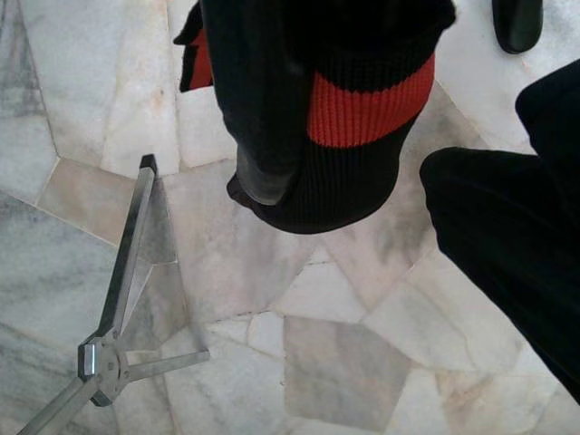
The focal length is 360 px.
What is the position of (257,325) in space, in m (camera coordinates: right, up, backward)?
(-0.065, -0.212, -0.751)

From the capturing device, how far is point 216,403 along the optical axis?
0.809 meters

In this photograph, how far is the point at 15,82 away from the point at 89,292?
41.3 cm

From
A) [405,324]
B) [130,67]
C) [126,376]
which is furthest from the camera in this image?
[405,324]

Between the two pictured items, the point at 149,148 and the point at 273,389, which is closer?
the point at 149,148

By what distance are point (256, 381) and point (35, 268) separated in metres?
0.516

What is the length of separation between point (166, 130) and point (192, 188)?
11.5cm

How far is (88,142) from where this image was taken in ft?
2.177

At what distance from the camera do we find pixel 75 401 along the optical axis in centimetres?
36.7

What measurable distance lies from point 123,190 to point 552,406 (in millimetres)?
1013

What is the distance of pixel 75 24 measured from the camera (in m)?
0.614

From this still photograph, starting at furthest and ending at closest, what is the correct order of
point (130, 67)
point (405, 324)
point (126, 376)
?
1. point (405, 324)
2. point (130, 67)
3. point (126, 376)

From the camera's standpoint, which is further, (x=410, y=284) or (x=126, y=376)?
(x=410, y=284)

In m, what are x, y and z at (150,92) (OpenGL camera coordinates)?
(-0.243, 0.231, -0.636)

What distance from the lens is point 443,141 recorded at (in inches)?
25.09

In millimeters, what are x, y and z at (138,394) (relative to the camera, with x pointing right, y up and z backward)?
(-341, -387, -815)

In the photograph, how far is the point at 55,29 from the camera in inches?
24.33

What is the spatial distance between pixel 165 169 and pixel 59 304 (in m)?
0.379

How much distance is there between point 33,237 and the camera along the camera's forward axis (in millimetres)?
718

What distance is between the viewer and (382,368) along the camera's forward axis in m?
0.775

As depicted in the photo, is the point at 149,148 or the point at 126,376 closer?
the point at 126,376

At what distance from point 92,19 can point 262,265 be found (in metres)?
0.524

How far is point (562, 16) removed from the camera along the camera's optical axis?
0.582 metres
